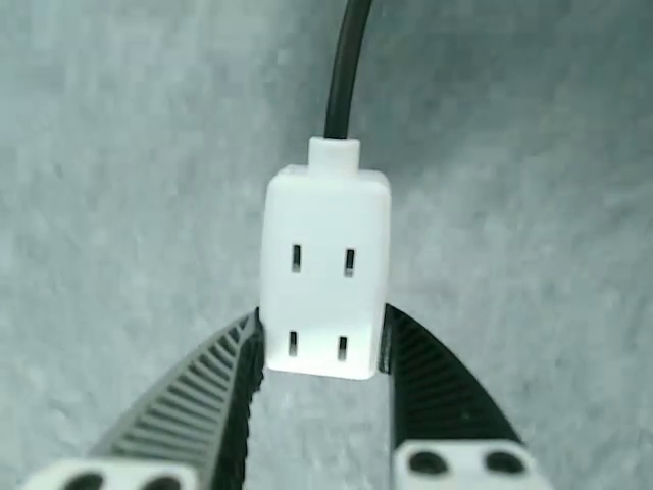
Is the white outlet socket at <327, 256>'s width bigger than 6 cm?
no
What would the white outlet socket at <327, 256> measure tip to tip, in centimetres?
The overall length of the white outlet socket at <327, 256> works out to 5.9 cm.
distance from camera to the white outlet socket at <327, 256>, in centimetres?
The camera sees the white outlet socket at <327, 256> at a depth of 10.9 cm.
